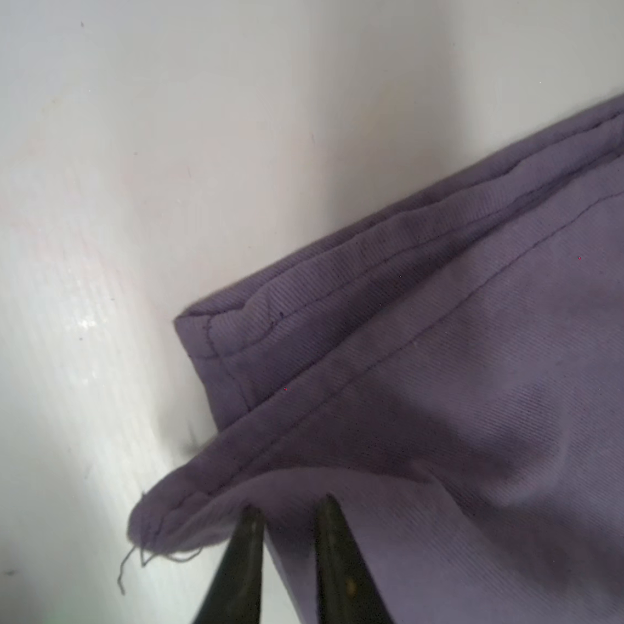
Q1. distance gripper fingertips→the trousers at (534, 352)?
A1. Around 0.104m to the trousers at (534, 352).

